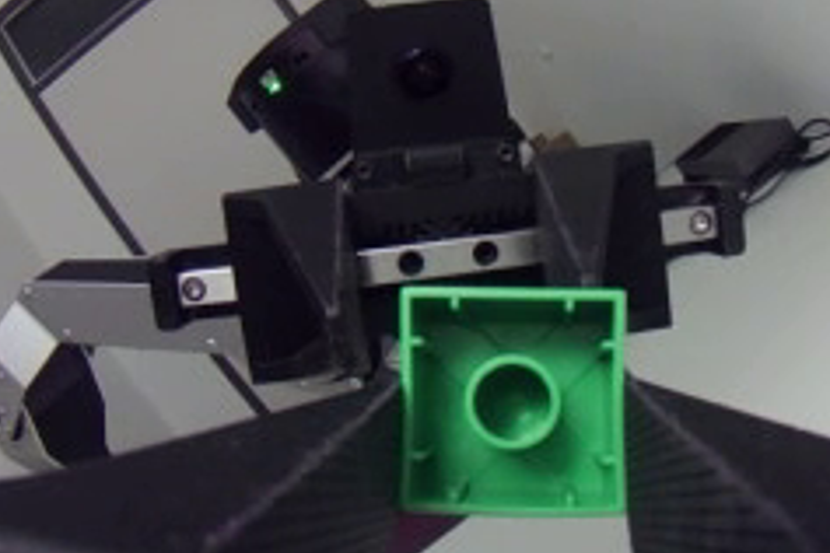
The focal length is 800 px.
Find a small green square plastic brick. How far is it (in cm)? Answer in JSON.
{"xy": [509, 369], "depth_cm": 10.5}
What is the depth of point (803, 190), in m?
1.01
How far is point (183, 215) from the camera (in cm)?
281.3
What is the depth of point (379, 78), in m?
0.23
